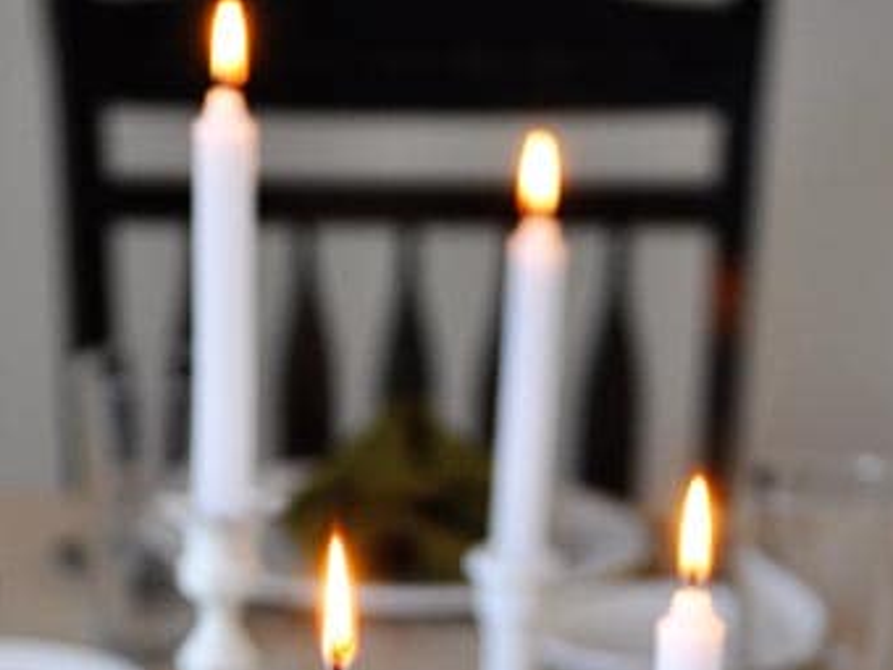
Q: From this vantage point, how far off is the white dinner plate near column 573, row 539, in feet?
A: around 7.1 feet
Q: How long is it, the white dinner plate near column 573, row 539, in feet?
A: around 0.8 feet
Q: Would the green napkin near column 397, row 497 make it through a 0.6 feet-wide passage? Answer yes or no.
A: yes
